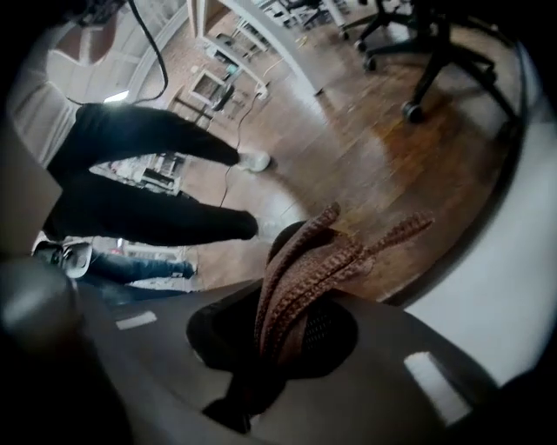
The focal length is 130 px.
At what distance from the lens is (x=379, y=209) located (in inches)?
11.57

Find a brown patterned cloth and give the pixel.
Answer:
(310,262)

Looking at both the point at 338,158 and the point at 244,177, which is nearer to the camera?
the point at 338,158

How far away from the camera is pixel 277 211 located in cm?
49.2

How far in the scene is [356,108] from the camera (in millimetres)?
359

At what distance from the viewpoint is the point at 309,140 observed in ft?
1.494

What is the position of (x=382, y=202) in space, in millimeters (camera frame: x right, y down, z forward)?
(273, -47, 292)

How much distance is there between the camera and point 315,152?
1.438 ft

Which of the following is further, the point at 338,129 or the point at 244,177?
the point at 244,177

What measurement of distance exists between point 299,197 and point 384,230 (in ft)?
0.905

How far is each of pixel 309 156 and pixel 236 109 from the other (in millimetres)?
996

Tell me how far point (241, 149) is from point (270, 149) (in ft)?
0.833

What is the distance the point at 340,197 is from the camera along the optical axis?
1.208ft

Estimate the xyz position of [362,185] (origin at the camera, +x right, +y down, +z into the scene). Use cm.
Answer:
(23.9, -9.8, 33.3)

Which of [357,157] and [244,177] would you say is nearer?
[357,157]

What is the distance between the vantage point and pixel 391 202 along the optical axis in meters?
0.277

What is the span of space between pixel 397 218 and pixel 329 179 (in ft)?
0.744

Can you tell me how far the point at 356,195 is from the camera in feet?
1.119
